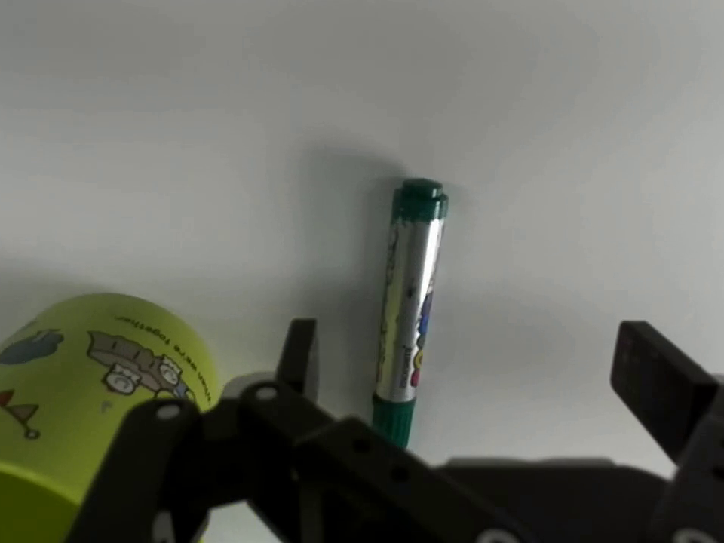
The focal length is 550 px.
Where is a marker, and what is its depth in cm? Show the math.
Pixel: (409, 302)
Endpoints: (381, 308), (429, 315)
Span in pixels = √((429 - 381)² + (315 - 308)²) = 49 px
Physical span ≈ 1.8 cm
Depth = focal length × physical span / span in pixels = 550 × 1.8 / 49 = 20.2 cm
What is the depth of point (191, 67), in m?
0.187
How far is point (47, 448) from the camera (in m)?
0.134
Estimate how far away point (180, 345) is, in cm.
20.6
